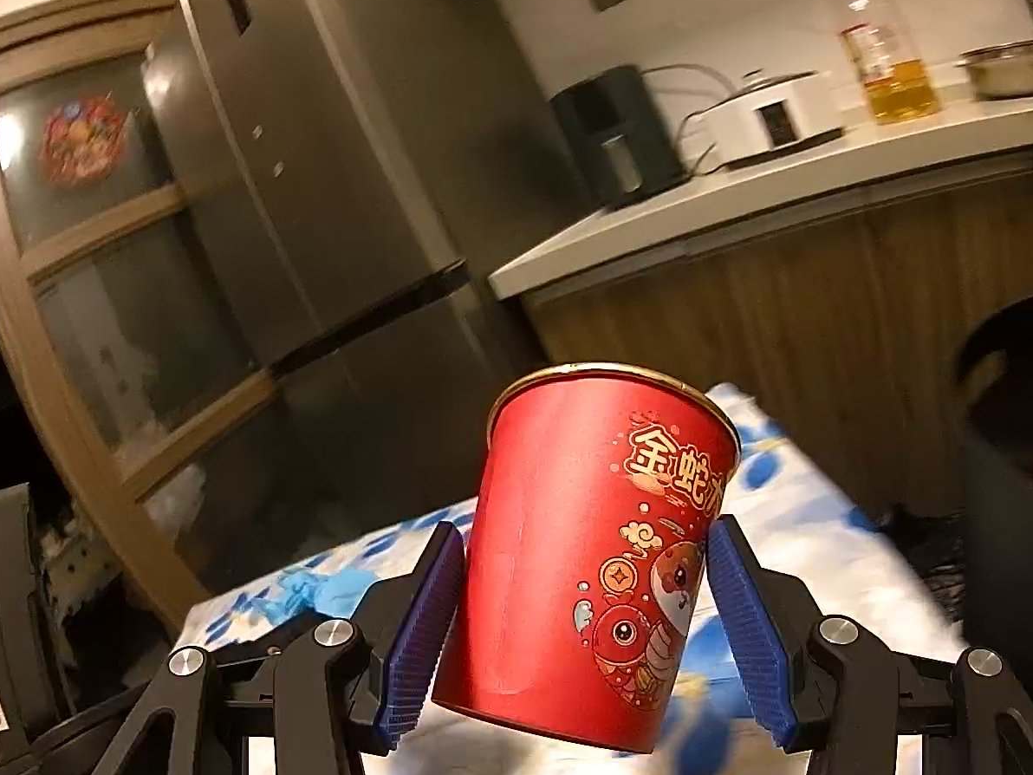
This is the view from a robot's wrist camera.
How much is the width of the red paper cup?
around 50 mm
